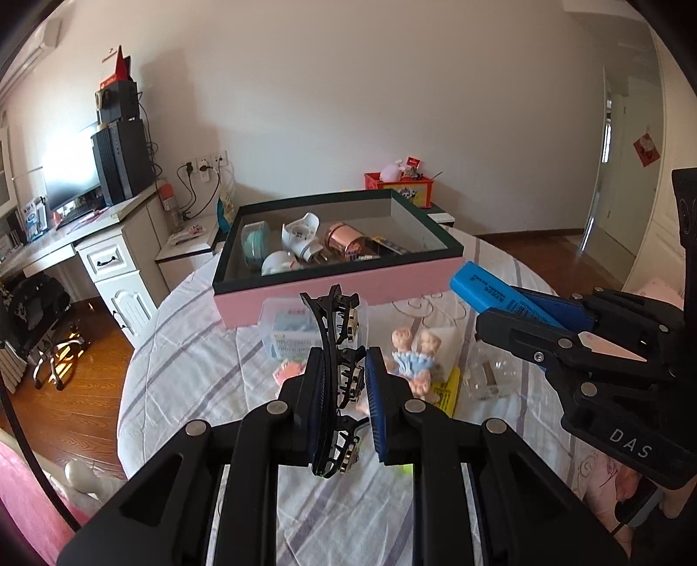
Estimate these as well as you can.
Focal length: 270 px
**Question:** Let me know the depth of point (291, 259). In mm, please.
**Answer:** The depth is 299 mm.

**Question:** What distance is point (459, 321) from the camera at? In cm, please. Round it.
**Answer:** Estimated at 27 cm.

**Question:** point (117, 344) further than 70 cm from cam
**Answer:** yes

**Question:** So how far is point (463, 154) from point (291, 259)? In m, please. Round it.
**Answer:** About 1.67 m, straight-line.

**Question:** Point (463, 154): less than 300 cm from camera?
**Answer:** yes

